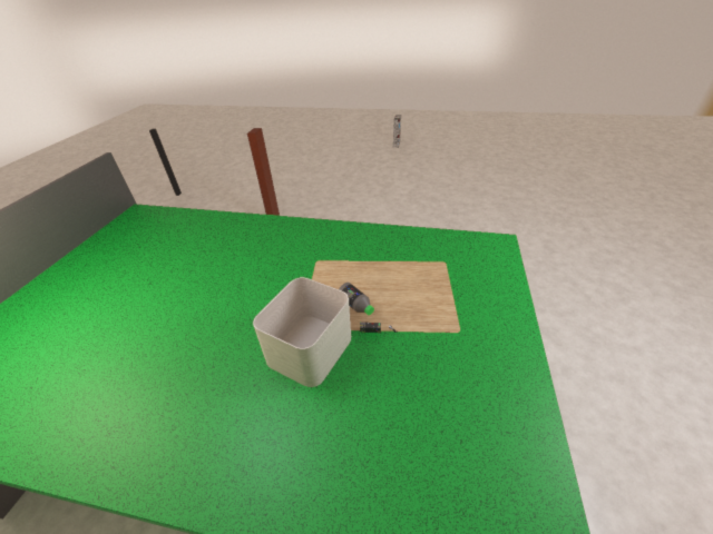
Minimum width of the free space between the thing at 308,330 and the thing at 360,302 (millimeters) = 66
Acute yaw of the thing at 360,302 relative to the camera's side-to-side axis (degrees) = 50
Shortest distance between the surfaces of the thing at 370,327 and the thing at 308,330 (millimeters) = 30
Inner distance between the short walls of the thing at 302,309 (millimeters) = 212
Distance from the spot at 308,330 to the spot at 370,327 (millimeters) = 194
